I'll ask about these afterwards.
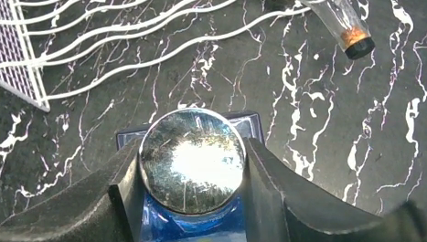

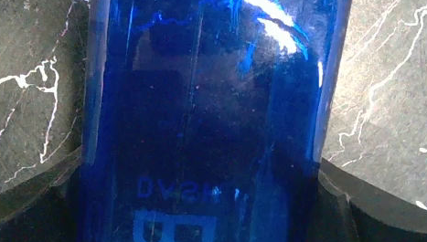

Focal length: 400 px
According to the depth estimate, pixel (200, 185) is 4.0 inches from the camera.
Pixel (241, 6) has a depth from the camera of 3.6 inches.
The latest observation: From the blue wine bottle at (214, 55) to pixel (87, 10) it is 2.7 inches.
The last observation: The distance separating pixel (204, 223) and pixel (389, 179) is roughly 4.0 inches.
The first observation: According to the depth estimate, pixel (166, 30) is 18.3 inches from the camera.
